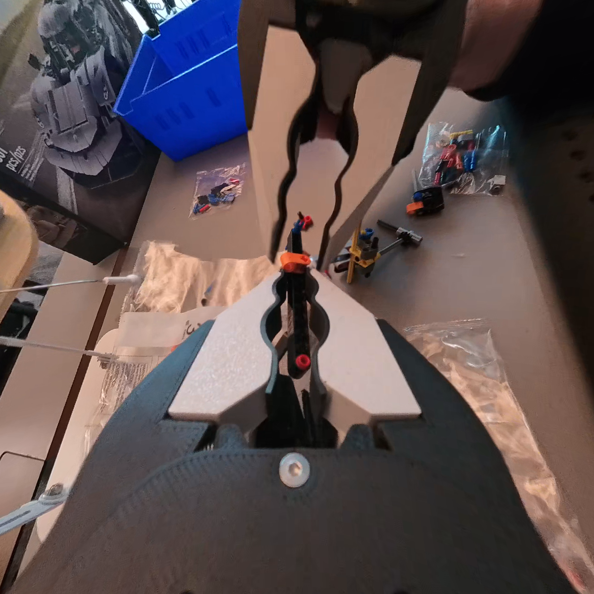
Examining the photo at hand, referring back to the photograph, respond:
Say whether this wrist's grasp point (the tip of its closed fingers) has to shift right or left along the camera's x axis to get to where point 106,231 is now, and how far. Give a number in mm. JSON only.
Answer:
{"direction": "left", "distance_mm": 289}

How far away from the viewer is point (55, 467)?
11.28 inches

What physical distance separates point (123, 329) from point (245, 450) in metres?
0.30

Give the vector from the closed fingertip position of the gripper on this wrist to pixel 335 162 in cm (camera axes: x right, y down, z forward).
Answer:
(4.8, -15.2, 15.9)

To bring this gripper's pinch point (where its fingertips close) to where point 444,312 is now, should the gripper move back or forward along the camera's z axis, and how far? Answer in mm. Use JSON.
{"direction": "forward", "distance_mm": 56}

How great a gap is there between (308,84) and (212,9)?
49.5 cm

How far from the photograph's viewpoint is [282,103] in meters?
0.12

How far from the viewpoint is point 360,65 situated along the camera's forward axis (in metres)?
0.12

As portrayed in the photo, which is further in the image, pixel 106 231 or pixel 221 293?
pixel 106 231

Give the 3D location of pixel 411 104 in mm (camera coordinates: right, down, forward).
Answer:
(51, -85, 111)

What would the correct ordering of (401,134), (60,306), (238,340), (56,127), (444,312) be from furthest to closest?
(60,306) > (56,127) > (444,312) > (401,134) > (238,340)

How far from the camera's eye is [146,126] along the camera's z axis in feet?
1.24

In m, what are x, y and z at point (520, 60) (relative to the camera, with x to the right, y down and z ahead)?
(0.165, -0.175, 0.184)

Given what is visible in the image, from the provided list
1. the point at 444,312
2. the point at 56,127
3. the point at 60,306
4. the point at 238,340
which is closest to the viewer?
the point at 238,340

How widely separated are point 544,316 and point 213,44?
0.62m

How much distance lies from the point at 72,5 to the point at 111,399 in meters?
0.54

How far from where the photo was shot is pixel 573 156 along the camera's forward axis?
0.20 meters

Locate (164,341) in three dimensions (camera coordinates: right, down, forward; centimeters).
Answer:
(-15.1, 5.1, 28.4)

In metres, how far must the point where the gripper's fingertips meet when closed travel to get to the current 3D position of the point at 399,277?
0.12

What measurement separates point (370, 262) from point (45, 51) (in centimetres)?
48.8

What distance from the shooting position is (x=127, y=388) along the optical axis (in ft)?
0.88

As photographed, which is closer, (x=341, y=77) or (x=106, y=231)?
(x=341, y=77)

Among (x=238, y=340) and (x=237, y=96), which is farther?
(x=237, y=96)

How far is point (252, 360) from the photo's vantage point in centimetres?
7.8

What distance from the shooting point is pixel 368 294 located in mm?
236

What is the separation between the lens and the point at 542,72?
195 millimetres

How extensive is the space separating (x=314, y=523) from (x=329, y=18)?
0.17 m
